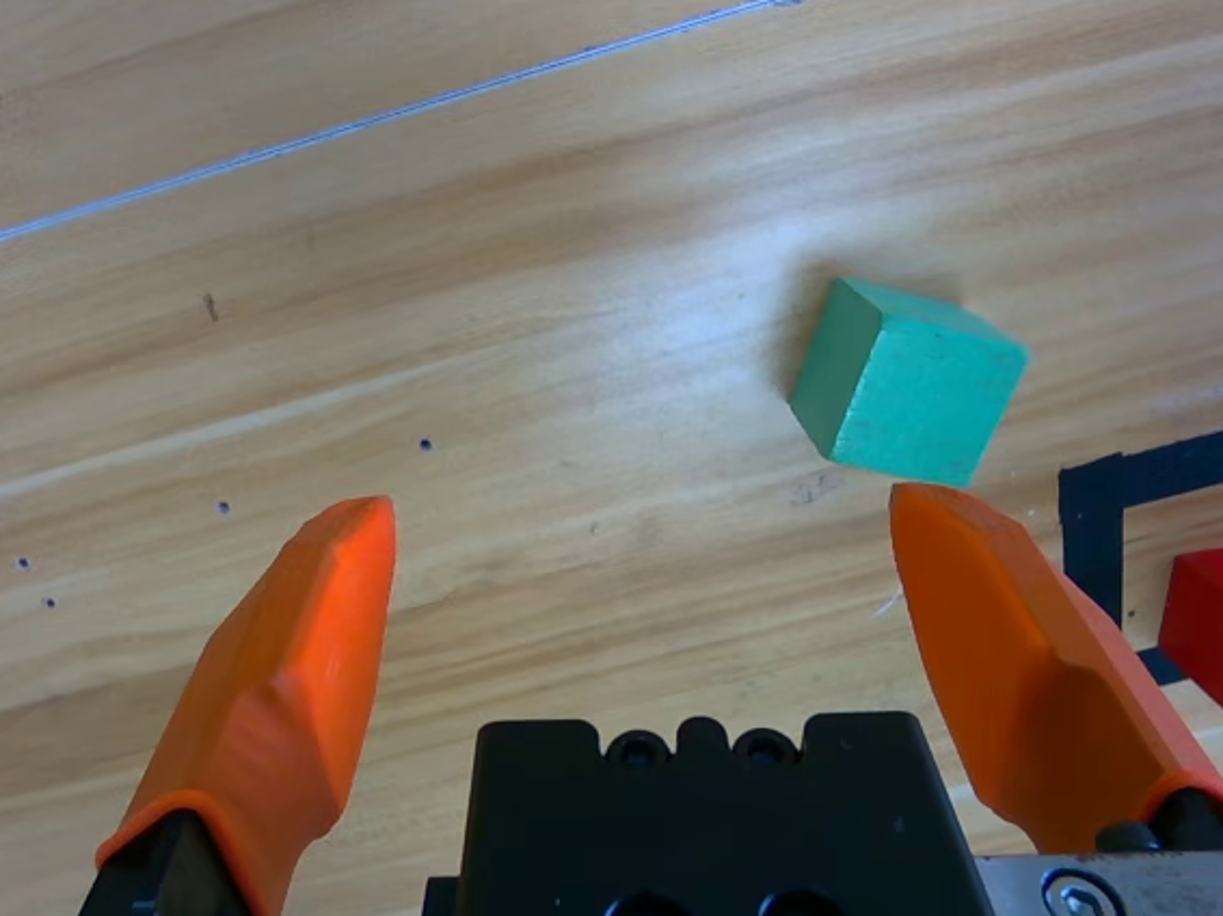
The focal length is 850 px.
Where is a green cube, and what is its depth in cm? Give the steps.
Location: (908, 381)
Edge pixels: (809, 352), (998, 421)
Apparent size = √((998 - 809)² + (421 - 352)²) = 201 px
Physical size ≈ 5.3 cm
Distance from the camera = focal length × physical size / apparent size = 850 × 5.3 / 201 = 22.4 cm
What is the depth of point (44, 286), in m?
0.230
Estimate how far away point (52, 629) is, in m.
0.279
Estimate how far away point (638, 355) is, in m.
0.247
